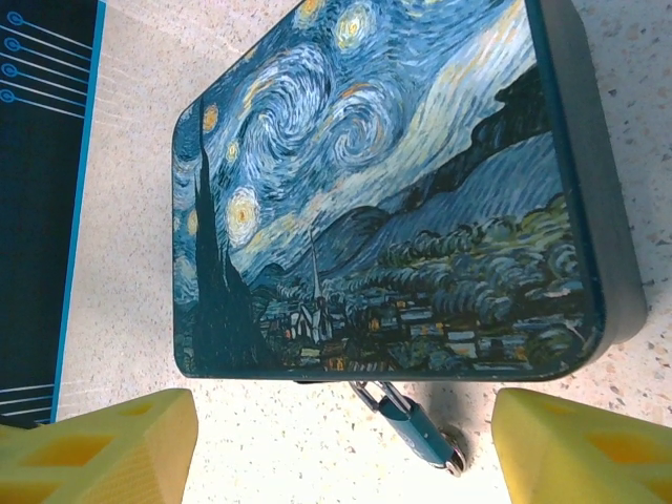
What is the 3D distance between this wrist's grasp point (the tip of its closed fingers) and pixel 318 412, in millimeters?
142

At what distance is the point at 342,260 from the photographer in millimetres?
119

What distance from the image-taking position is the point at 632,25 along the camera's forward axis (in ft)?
0.453

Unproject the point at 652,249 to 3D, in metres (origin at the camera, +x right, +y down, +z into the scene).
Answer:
(0.100, -0.002, 0.129)

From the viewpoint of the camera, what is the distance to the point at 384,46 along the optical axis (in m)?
0.114

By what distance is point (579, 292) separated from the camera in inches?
3.02

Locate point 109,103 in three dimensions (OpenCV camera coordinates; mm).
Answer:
(-300, -201, 536)

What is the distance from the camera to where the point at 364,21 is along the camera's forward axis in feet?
0.393

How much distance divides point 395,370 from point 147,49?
1.616 feet

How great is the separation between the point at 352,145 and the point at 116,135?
0.492 m

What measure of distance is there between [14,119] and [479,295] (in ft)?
2.405

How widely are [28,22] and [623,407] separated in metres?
0.806

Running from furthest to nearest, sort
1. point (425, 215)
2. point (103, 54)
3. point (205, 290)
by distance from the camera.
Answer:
point (103, 54), point (205, 290), point (425, 215)

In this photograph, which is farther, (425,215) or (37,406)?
(37,406)

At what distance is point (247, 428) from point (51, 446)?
0.215 meters

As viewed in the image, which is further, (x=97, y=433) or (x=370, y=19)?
(x=370, y=19)

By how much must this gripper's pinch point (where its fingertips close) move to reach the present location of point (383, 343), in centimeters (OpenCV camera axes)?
(1.1, -1.2, 1.4)

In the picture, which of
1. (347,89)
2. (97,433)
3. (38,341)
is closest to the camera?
(97,433)

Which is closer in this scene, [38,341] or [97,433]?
[97,433]

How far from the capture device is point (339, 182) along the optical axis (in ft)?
0.402

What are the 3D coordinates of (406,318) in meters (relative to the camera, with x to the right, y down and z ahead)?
(0.017, 0.016, 0.103)

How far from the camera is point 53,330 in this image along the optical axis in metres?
0.641

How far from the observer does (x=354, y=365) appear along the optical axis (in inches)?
4.47

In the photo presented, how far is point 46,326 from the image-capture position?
0.635 m

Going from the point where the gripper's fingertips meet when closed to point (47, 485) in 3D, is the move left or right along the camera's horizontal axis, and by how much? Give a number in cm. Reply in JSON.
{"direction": "left", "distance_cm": 4.3}

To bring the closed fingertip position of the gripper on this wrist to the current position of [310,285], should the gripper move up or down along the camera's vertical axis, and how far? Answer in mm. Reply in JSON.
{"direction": "up", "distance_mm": 26}

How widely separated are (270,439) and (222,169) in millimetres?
169
